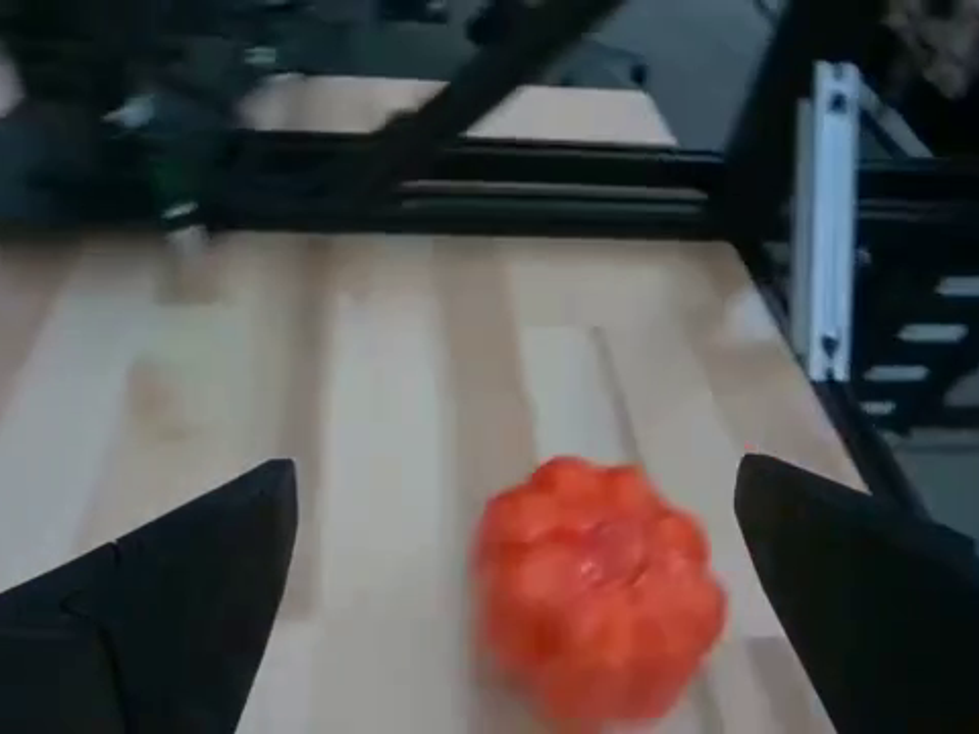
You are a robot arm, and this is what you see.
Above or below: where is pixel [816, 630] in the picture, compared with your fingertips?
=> Below.
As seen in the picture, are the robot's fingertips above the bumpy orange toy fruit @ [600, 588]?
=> Yes.
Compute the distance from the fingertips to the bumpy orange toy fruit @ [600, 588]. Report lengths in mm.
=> ~88 mm.
